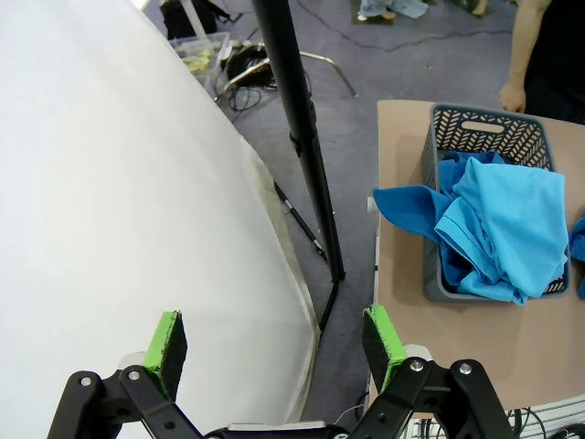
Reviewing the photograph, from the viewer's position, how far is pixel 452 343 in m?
0.469

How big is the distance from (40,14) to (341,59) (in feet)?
6.038

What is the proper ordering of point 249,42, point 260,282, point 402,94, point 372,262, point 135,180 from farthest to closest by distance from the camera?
point 249,42 > point 402,94 > point 372,262 > point 260,282 > point 135,180

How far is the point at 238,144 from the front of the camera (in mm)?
1548

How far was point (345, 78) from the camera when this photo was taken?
5.302 feet

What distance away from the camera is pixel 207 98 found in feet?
4.210

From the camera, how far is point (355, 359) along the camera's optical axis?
127.6cm

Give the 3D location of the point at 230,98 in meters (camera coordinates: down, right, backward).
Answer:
(-0.729, -0.358, -1.855)

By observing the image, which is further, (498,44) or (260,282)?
(498,44)

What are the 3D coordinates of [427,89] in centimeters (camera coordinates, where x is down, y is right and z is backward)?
(-74.5, 76.7, -166.3)

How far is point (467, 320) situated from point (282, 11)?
0.510 m

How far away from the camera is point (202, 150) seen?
2.725 feet

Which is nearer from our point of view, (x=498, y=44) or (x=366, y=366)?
(x=366, y=366)

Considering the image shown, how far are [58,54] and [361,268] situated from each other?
1.329 m

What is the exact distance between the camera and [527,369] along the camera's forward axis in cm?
42.4

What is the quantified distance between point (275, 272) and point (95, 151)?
0.814 metres

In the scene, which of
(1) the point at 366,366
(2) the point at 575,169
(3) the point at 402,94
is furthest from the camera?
(3) the point at 402,94

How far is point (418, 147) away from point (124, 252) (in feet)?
1.715

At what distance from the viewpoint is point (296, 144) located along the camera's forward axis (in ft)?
1.164

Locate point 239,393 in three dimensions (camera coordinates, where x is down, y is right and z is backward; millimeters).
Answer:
(315, -94, -547)

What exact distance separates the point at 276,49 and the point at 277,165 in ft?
4.671

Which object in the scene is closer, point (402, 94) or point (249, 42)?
point (402, 94)

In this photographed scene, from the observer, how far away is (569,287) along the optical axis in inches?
13.57
